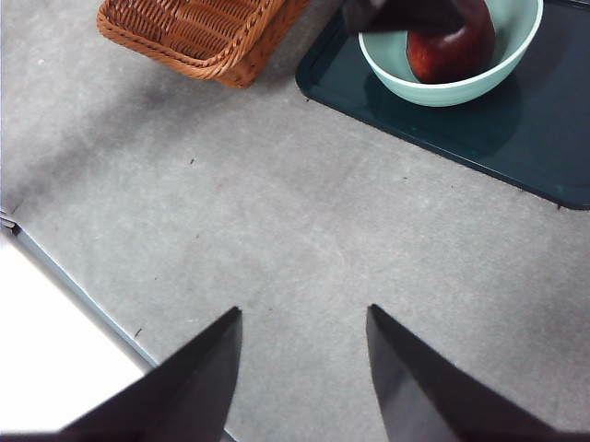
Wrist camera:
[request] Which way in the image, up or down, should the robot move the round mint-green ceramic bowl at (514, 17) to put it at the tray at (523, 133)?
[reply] down
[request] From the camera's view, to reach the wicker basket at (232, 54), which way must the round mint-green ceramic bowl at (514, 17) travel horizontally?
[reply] left
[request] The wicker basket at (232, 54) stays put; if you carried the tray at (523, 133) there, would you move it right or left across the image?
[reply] left
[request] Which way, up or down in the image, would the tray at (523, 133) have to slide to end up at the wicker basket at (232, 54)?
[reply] up
